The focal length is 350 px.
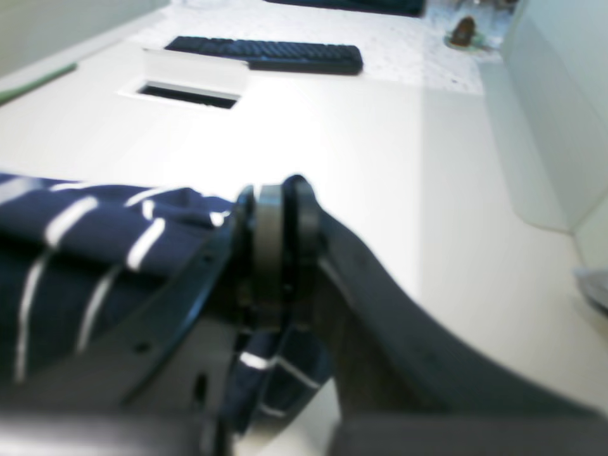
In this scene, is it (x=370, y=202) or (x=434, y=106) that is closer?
(x=370, y=202)

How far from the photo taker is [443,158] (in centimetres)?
50.4

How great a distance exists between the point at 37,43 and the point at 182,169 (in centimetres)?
50.2

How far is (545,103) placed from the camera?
0.549 metres

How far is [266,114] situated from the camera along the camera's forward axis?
21.86 inches

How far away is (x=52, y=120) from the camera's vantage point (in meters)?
0.523

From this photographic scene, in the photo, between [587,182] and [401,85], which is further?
[401,85]

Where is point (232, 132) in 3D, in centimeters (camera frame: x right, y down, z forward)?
(-10.8, -14.4, 51.7)

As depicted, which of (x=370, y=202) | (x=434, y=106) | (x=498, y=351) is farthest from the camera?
(x=434, y=106)

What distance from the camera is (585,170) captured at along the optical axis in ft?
1.391

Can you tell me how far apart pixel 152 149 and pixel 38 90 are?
0.316 meters

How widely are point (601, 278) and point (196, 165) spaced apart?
17.90 inches

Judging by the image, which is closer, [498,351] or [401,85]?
[498,351]

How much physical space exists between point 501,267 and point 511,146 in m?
0.248

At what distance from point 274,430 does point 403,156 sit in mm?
389

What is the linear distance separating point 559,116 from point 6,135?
2.638 feet

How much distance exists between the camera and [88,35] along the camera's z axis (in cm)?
73.5

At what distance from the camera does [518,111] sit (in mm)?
617

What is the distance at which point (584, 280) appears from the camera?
356 mm

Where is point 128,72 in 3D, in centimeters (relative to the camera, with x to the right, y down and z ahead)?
(-33.6, -29.6, 63.9)

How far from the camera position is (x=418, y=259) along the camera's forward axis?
0.375 meters

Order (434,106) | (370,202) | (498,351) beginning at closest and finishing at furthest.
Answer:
(498,351) → (370,202) → (434,106)

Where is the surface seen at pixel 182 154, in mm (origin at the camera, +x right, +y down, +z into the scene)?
(-171, -103, 474)
